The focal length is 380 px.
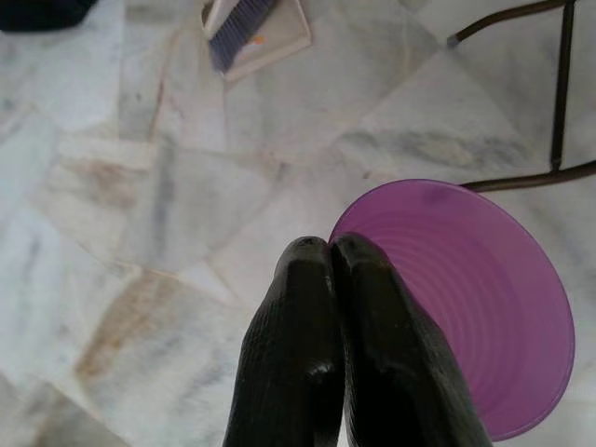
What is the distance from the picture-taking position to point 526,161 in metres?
0.793

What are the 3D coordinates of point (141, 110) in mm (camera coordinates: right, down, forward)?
(-438, -314, 1043)

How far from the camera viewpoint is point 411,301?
0.068m

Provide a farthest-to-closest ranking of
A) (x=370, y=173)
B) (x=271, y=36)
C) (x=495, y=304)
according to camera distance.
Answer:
(x=271, y=36)
(x=370, y=173)
(x=495, y=304)

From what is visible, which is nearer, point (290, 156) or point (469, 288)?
point (469, 288)

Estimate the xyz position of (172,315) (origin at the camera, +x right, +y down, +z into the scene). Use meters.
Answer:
(-0.277, 0.199, 0.827)

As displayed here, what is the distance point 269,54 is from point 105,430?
3.156 feet

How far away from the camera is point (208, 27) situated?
92.4cm

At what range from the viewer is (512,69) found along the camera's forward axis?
2.824ft

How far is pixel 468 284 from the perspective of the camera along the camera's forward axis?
154mm

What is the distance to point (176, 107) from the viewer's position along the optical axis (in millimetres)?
1015

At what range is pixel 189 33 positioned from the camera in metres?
1.100

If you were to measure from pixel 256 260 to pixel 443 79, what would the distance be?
1.968 ft

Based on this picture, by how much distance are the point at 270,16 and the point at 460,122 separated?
0.598 m

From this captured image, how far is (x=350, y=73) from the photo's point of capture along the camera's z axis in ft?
3.032

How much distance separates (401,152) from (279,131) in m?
0.291

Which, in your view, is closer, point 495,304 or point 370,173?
point 495,304

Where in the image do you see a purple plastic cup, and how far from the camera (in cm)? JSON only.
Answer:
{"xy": [475, 306], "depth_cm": 15.1}
